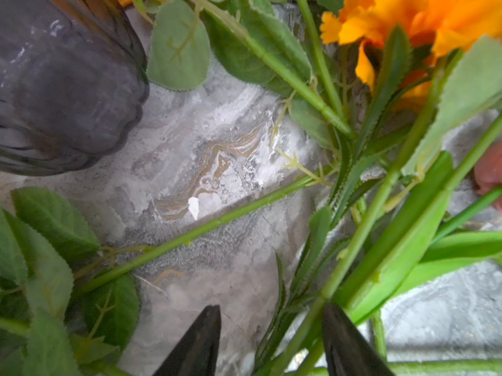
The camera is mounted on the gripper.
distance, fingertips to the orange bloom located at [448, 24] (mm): 117
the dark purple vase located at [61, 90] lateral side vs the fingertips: left
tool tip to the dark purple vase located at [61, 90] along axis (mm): 29
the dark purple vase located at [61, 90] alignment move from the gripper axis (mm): 83 left / 84 up
